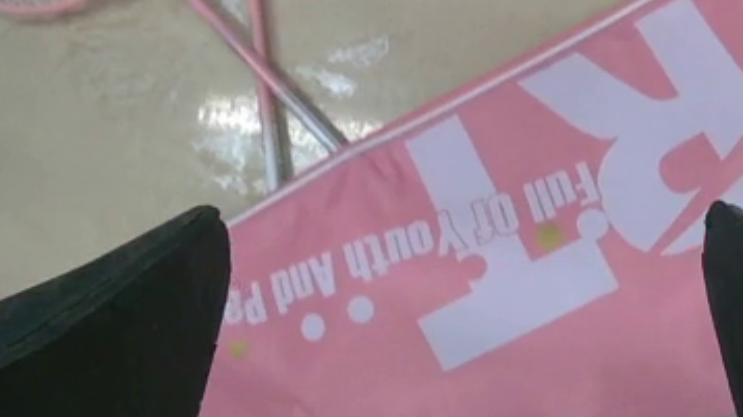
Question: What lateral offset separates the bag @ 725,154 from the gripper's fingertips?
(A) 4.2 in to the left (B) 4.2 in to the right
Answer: B

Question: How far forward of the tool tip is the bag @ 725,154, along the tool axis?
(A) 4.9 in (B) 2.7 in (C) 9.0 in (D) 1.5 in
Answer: A

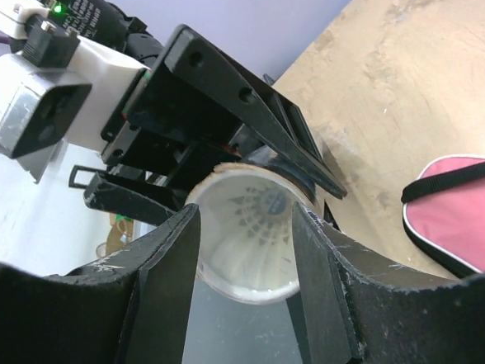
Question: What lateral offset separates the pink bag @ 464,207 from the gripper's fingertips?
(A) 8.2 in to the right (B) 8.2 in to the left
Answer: A

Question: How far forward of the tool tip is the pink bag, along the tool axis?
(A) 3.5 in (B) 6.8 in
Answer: A

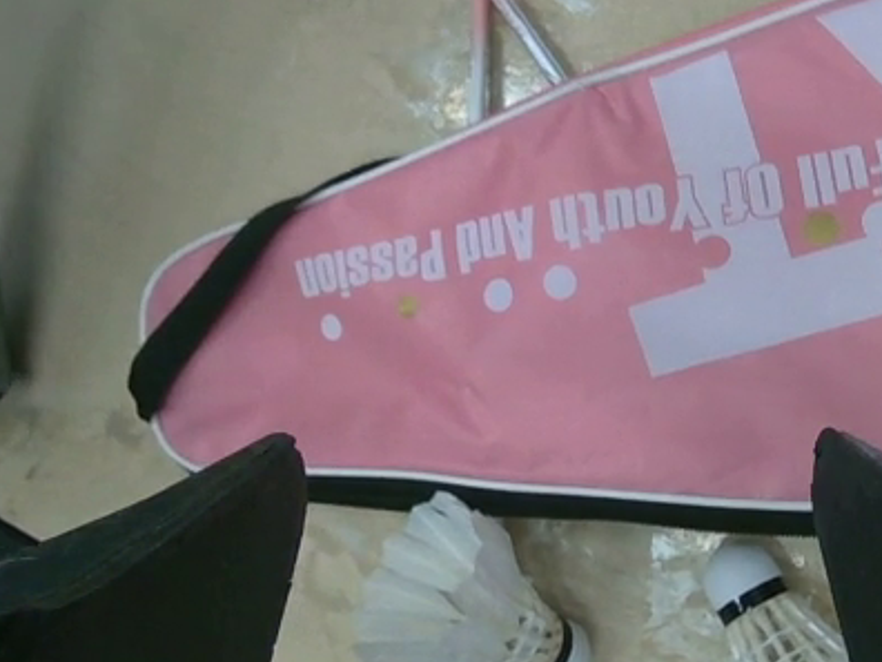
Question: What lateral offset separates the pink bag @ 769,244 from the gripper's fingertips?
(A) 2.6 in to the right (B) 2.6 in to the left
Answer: A

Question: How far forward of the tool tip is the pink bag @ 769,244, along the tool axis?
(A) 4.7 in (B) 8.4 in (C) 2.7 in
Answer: A

